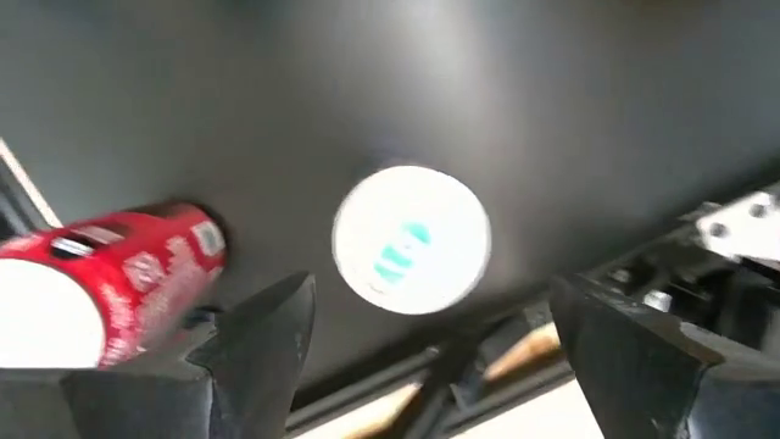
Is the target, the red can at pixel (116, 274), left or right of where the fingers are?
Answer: Left.
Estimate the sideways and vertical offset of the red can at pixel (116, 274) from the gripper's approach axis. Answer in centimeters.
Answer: Left: 12.8 centimeters, down: 2.3 centimeters.
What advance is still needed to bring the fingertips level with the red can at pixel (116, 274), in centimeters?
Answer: Around 4.9 centimeters.
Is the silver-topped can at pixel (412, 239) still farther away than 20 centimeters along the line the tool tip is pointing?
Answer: No.
